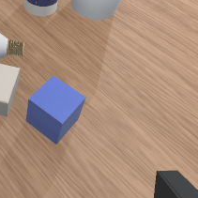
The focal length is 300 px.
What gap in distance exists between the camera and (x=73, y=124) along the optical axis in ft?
0.92

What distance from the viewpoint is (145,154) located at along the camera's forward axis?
284 millimetres

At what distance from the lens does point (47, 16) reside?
36.1 centimetres

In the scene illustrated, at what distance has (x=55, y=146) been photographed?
264 mm
